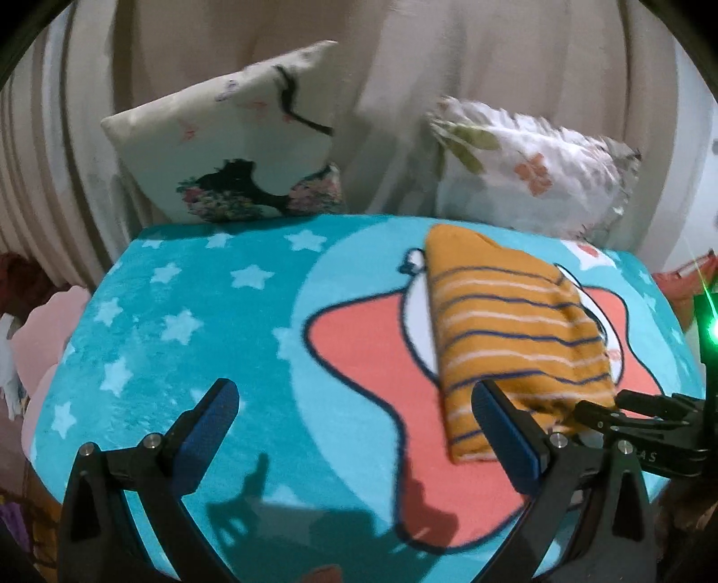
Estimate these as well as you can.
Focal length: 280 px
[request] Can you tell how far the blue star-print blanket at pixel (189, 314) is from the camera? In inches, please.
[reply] About 11.5 in.
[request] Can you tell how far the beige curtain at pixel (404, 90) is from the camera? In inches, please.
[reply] About 13.0 in.
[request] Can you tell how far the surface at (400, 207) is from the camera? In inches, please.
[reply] About 19.7 in.
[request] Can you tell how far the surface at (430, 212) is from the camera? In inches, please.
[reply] About 19.1 in.
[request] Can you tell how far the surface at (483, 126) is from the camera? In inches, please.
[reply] About 12.7 in.
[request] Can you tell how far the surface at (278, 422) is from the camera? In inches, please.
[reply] About 8.5 in.
